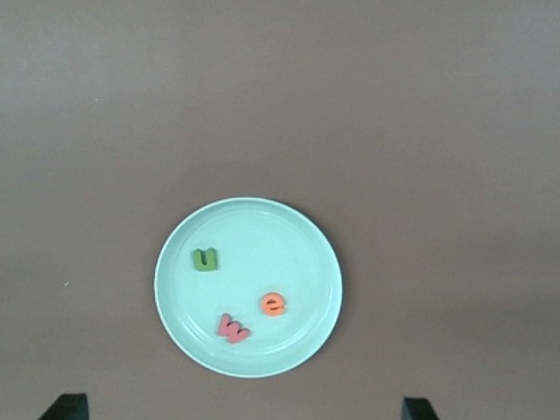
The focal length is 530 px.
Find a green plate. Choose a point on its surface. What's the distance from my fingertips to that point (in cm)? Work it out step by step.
Where the fingertips would meet: pixel (249, 409), depth: about 16.4 cm
Green plate: pixel (254, 245), depth: about 57.1 cm
Ahead = object depth - fingertip depth = 57.1 - 16.4 = 40.7 cm
Right of the fingertips: about -2.2 cm
Down from the fingertips: about -2.9 cm
Straight-line distance = sqrt(ahead^2 + right^2 + down^2) = sqrt(40.7^2 + (-2.2)^2 + (-2.9)^2) = 40.9 cm
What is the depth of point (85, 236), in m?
0.58
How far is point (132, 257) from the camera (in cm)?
58.6
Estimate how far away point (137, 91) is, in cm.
55.2
